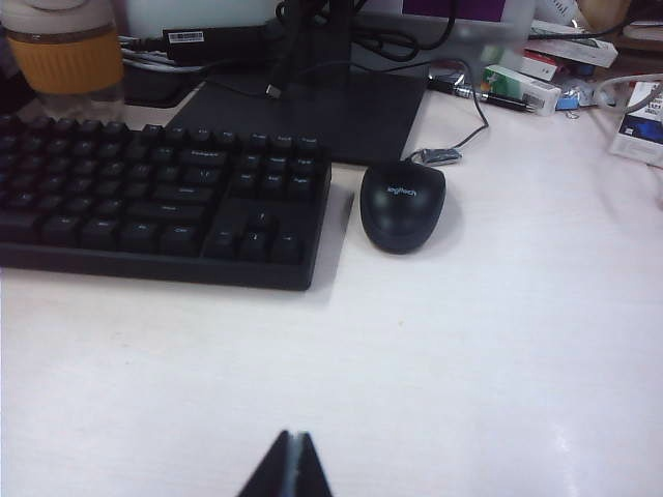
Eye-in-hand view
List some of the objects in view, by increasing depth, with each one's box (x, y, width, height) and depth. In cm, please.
black keyboard: [0, 115, 330, 175], 31.3 cm
black computer mouse: [361, 162, 84, 92], 32.8 cm
black monitor stand: [171, 0, 255, 166], 48.1 cm
black cable: [276, 0, 182, 62], 54.7 cm
white cable: [594, 74, 69, 40], 55.5 cm
black power adapter: [125, 23, 158, 42], 55.6 cm
white cable: [123, 58, 83, 16], 56.2 cm
black pen: [428, 78, 107, 34], 56.9 cm
red and white box: [520, 50, 39, 31], 57.1 cm
black cable: [120, 37, 47, 15], 57.1 cm
white cable: [121, 49, 55, 17], 57.4 cm
black cable: [528, 0, 134, 40], 57.6 cm

